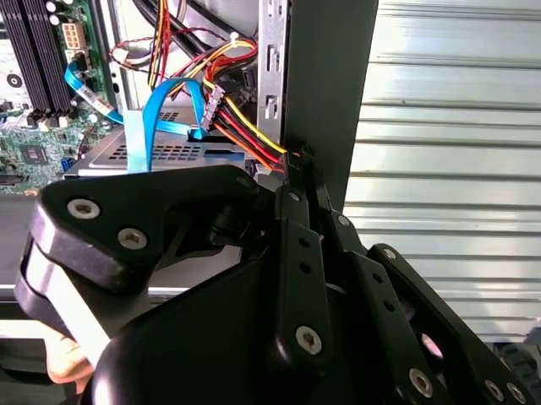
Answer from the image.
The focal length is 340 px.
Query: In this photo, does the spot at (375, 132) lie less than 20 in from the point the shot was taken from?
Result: Yes
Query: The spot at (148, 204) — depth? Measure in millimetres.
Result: 84 mm
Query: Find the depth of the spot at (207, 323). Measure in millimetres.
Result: 67 mm
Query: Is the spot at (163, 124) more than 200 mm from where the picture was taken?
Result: Yes
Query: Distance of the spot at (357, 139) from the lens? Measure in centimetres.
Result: 35.5 cm
